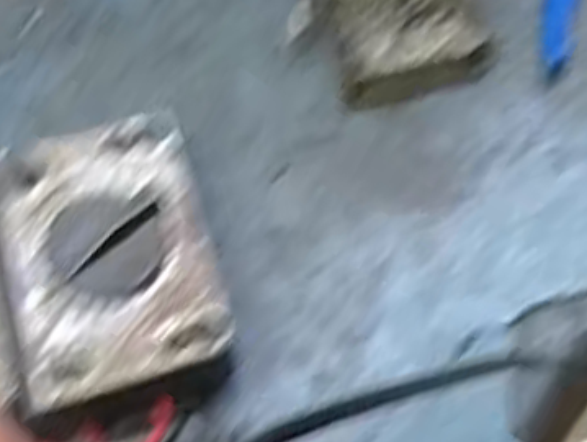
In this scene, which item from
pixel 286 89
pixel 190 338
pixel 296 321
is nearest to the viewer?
pixel 190 338

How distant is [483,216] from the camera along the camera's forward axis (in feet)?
1.415

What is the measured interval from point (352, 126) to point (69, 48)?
0.139 meters

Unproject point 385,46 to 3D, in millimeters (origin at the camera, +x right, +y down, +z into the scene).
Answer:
(42, -79, 469)

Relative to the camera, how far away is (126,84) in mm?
477

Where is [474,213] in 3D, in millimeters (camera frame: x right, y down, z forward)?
(77, -3, 432)

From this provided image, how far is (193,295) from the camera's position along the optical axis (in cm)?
38.2

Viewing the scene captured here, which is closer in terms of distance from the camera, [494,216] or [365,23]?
[494,216]

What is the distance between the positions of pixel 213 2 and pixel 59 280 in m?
0.176

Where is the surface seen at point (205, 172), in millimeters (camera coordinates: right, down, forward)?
(-38, -21, 446)

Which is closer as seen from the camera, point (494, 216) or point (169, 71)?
point (494, 216)

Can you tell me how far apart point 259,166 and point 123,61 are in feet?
0.288

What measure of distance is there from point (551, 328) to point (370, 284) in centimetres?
7.5

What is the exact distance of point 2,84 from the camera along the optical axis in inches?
18.95

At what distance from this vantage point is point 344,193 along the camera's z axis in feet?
1.457

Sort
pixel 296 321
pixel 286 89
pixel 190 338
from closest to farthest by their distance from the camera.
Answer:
1. pixel 190 338
2. pixel 296 321
3. pixel 286 89

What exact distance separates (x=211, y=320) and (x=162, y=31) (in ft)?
0.568

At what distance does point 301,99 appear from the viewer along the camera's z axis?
0.468 meters

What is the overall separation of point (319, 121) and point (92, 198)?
11.3cm

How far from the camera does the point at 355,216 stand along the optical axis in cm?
43.8

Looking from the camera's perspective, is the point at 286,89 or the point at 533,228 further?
the point at 286,89

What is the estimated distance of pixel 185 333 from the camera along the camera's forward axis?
0.373 meters

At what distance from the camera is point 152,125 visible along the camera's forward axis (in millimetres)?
413
